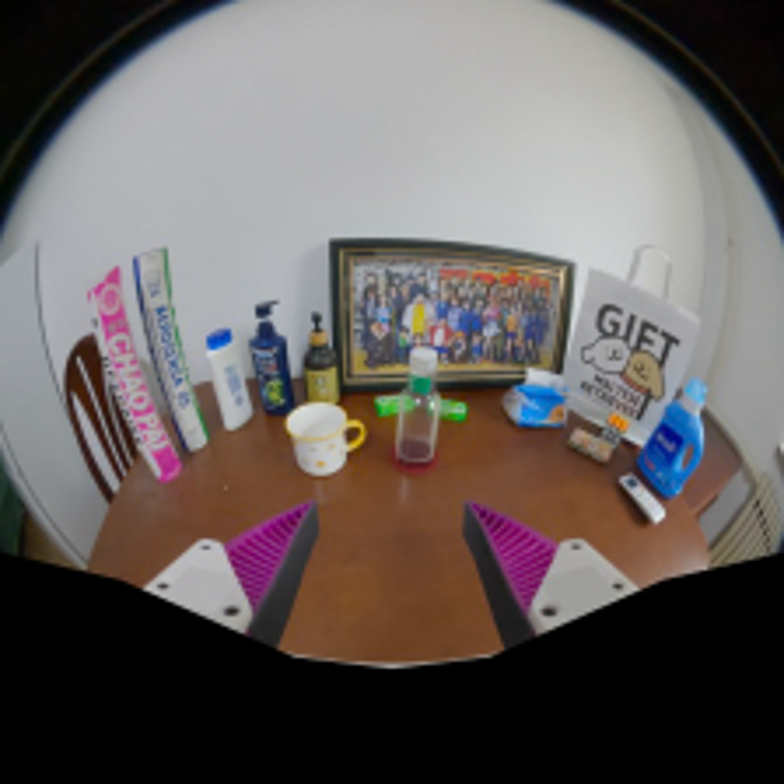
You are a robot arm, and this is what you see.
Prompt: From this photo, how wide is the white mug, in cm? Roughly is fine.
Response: Best guess: 11 cm.

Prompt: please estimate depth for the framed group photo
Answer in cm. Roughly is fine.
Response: About 68 cm from the camera.

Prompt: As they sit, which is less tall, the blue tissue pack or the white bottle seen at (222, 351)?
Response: It's the blue tissue pack.

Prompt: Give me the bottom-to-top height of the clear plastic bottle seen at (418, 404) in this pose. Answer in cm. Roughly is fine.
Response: It's 20 cm tall.

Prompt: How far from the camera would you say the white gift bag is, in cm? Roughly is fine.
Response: I'd say 51 cm.

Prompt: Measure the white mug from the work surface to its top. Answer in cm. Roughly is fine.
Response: It's 9 cm tall.

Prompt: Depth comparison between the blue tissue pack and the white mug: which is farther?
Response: That's the blue tissue pack.

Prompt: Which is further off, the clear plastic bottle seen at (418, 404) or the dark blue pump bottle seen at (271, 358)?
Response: The dark blue pump bottle, it's more distant.

